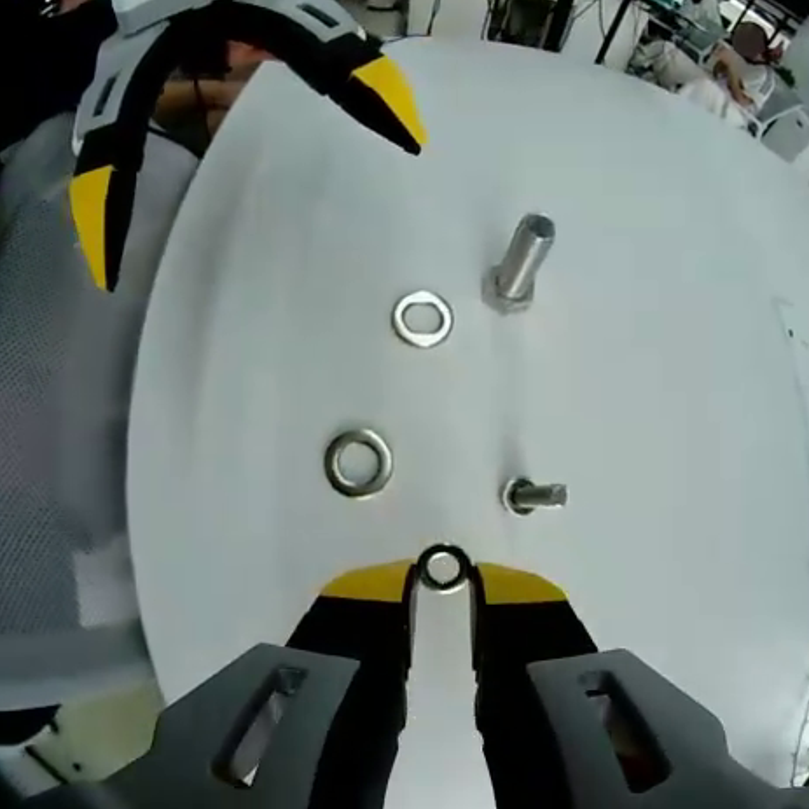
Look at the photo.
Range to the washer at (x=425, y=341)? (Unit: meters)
about 0.206 m
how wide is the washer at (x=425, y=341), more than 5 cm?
no
